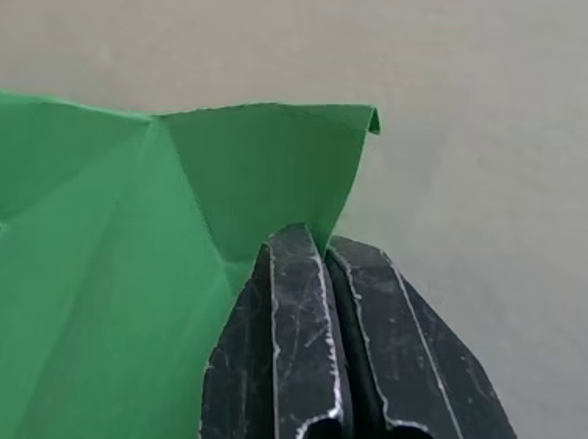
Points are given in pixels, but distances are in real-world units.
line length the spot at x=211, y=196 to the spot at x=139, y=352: 3.3 cm
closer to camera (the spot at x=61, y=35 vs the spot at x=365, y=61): the spot at x=365, y=61
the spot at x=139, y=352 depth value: 11.5 cm
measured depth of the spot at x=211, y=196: 12.2 cm
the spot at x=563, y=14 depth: 11.9 cm
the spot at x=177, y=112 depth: 14.9 cm
